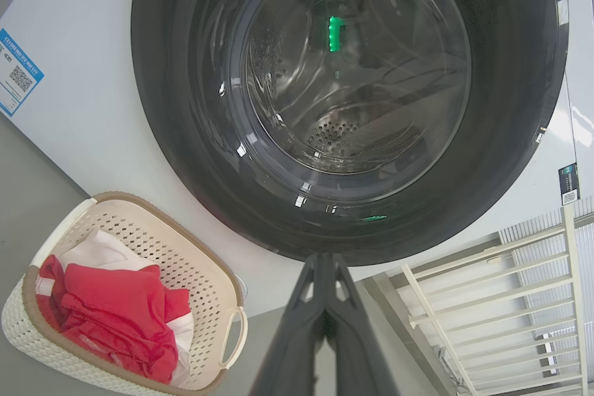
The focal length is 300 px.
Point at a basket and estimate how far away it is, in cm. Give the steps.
Position in the image: (116, 213)
Edge pixels: (41, 248), (227, 369)
Span in pixels = sqrt((227 - 41)**2 + (369 - 248)**2) = 222 px
Physical span ~ 29.1 cm
Depth = focal length * physical span / span in pixels = 300 * 29.1 / 222 = 39.3 cm
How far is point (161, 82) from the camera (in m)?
0.345
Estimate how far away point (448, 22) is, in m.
0.310
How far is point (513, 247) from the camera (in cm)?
141.4
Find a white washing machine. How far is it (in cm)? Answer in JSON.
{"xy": [363, 129], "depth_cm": 41.8}
